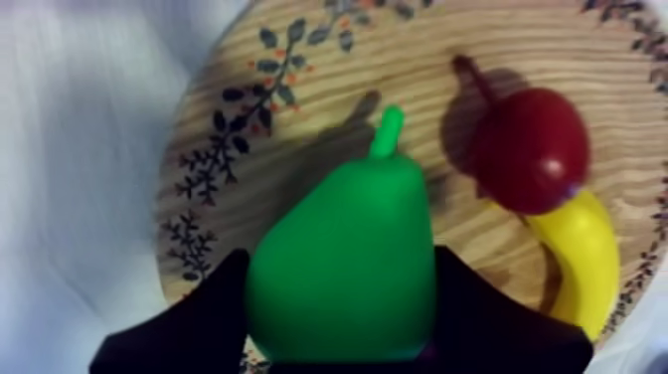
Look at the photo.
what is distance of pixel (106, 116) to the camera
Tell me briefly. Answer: The distance from the camera to pixel (106, 116) is 143 mm.
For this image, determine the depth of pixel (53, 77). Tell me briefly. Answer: The camera sees pixel (53, 77) at a depth of 132 mm.
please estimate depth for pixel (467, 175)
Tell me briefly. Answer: Along the camera's viewing axis, pixel (467, 175) is 172 mm out.
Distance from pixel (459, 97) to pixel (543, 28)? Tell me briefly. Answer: The estimated distance from pixel (459, 97) to pixel (543, 28) is 51 mm.
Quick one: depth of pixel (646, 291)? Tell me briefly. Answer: The camera sees pixel (646, 291) at a depth of 233 mm.
